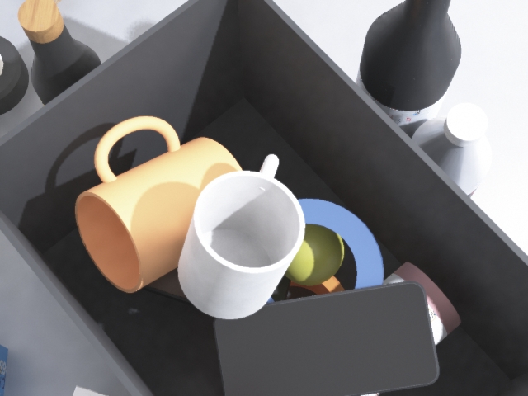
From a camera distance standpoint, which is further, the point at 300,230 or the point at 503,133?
the point at 503,133

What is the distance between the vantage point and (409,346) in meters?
0.625

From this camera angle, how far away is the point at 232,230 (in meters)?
0.643

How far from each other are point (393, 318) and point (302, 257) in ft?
0.308

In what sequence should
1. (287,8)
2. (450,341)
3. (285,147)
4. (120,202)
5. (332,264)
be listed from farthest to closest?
(287,8)
(285,147)
(450,341)
(332,264)
(120,202)

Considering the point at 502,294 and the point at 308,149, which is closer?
the point at 502,294

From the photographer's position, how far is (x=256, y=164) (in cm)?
82.9

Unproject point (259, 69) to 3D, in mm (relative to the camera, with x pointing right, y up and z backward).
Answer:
(-4, 114, -756)

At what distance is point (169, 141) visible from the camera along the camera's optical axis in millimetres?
667

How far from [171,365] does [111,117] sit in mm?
233

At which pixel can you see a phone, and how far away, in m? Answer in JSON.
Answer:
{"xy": [331, 344], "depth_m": 0.631}

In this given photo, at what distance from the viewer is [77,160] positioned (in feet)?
2.304

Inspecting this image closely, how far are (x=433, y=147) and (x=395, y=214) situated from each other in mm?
83

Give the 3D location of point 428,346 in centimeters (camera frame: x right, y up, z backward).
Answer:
(12.1, -11.0, -62.4)

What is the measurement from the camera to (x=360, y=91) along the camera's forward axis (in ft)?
2.016

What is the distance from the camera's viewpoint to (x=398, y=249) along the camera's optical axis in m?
0.775

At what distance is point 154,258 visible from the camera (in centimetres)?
61.7

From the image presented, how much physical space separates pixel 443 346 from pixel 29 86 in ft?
1.578
